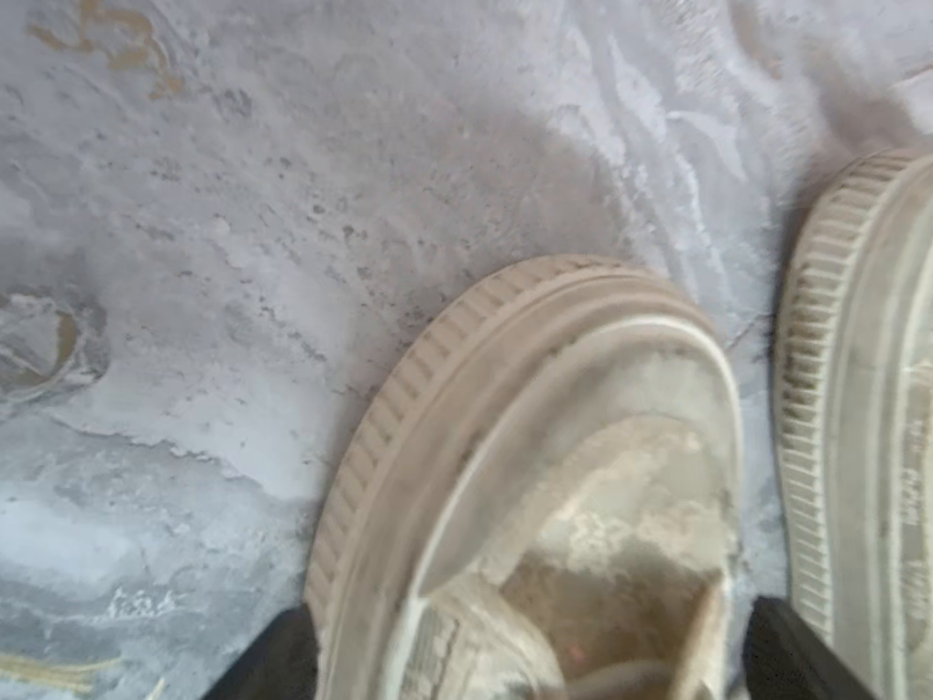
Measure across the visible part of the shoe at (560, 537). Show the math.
Actual size ≈ 9.7 cm
Endpoints: (315, 537), (737, 537)
Apparent size = 737 - 315 = 422 px
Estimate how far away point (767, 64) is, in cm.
21.5
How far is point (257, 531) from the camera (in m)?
0.14
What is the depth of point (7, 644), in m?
0.12
